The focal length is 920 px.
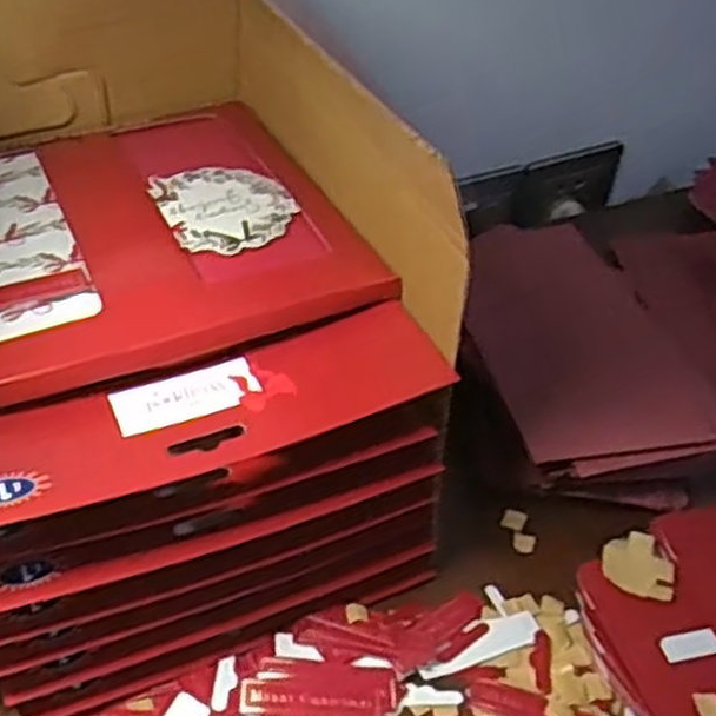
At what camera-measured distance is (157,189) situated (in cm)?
41.1

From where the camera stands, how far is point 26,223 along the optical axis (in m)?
0.40

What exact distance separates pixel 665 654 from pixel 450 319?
0.573ft

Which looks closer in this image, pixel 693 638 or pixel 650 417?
pixel 693 638

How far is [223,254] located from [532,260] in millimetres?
219

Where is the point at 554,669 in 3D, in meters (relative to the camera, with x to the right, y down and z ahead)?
(0.084, 0.134, 0.410)

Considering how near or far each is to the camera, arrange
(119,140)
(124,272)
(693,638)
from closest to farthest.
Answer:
(124,272), (693,638), (119,140)

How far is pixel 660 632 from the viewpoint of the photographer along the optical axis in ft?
1.33

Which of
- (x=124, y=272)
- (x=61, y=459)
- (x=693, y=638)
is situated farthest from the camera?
(x=693, y=638)

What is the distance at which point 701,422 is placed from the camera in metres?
0.46

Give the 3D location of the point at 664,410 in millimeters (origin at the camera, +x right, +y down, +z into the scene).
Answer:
(149, 25, 463)

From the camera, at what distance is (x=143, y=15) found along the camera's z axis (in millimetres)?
447

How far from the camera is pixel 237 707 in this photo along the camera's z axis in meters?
0.38

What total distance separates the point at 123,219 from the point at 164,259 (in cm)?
3.5

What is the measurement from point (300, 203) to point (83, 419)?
0.14 meters

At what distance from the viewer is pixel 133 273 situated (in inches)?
14.25

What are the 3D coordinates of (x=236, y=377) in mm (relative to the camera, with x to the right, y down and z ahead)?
(-47, 7, 354)

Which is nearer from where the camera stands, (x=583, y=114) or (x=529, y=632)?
(x=529, y=632)

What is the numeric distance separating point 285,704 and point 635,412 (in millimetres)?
217

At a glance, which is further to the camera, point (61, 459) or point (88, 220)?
point (88, 220)

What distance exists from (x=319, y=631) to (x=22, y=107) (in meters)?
0.29

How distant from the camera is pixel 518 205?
2.240 ft

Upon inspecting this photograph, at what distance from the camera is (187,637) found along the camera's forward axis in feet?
1.28
